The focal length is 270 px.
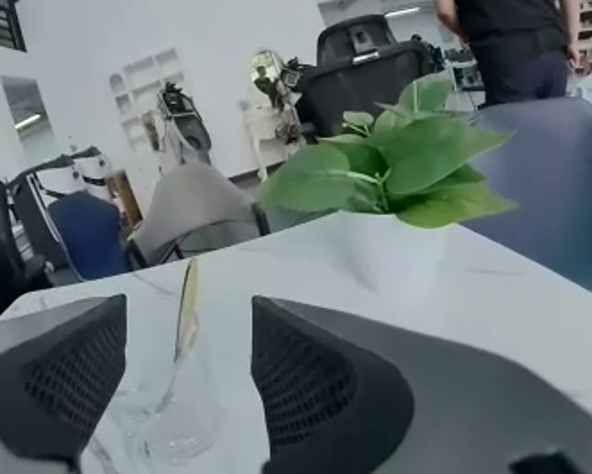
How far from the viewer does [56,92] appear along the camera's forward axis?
2117 mm

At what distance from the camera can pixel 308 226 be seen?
0.44m

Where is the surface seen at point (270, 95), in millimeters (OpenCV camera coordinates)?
(-205, -1595, 2861)

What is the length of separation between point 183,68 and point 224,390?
324.6 centimetres

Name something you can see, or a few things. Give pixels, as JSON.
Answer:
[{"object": "clear glass cup", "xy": [156, 417]}, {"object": "spoon", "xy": [185, 306]}]

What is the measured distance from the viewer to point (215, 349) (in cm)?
24.4

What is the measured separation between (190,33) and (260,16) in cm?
86.6

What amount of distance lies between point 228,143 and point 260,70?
0.95m

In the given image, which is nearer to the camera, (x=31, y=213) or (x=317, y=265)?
(x=317, y=265)

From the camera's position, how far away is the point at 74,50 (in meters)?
1.98

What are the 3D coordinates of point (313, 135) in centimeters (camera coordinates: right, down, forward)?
(10.9, -49.7, 133.4)

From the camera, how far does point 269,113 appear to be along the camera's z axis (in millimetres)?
2778

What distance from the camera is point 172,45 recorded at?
233.8cm

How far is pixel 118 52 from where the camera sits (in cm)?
217.0

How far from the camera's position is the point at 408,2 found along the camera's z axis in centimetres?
479.5

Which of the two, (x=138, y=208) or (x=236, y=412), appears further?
(x=138, y=208)

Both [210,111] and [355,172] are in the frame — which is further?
[210,111]

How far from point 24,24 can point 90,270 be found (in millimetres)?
3897
